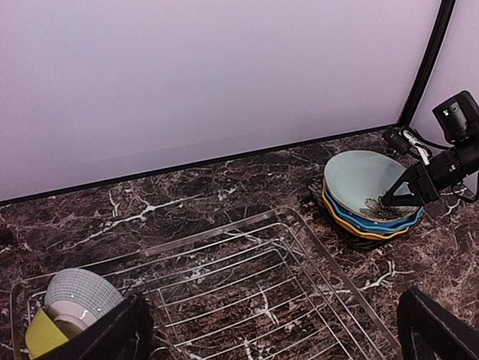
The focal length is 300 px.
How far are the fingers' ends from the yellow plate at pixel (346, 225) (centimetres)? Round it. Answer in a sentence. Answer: Distance is 42 cm.
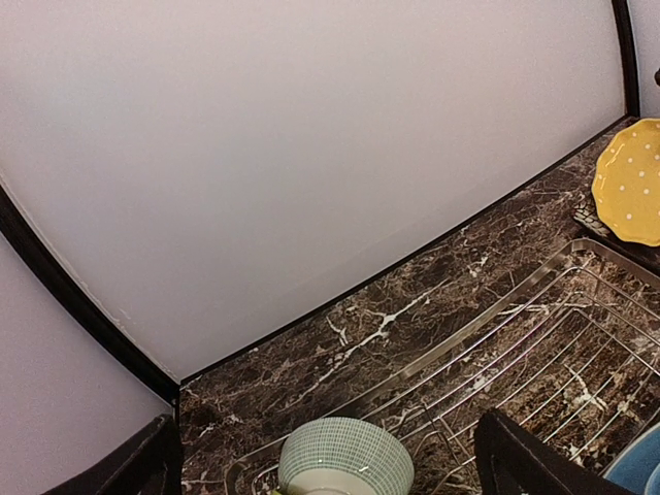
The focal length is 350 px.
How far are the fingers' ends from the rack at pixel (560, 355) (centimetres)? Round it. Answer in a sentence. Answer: Distance is 34 cm.
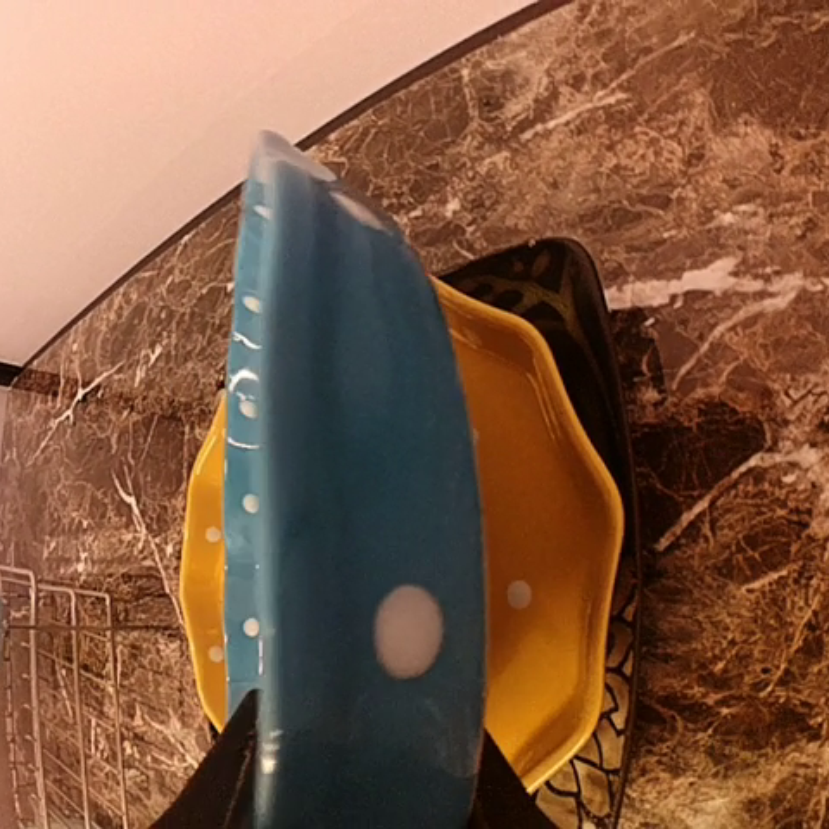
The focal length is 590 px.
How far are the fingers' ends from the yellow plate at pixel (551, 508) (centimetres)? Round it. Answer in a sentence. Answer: Distance is 8 cm.
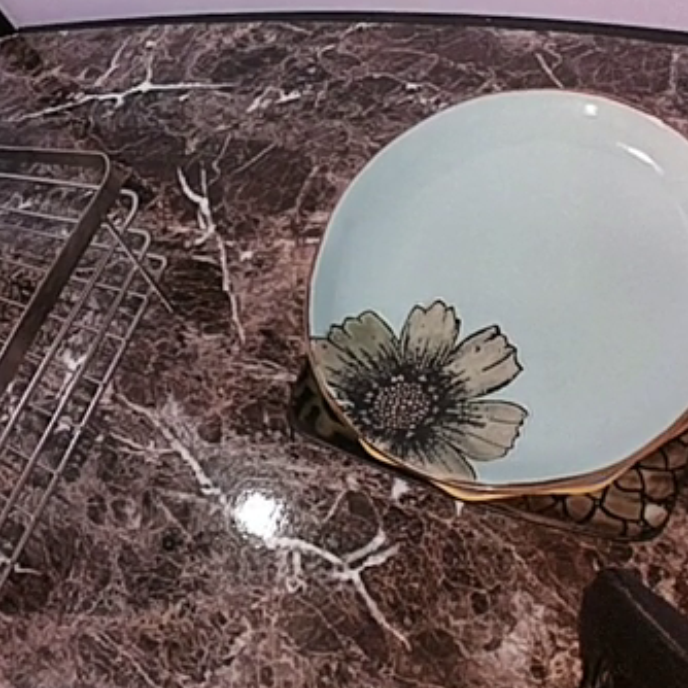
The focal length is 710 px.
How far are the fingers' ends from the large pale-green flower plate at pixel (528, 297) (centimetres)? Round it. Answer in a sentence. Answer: Distance is 23 cm.
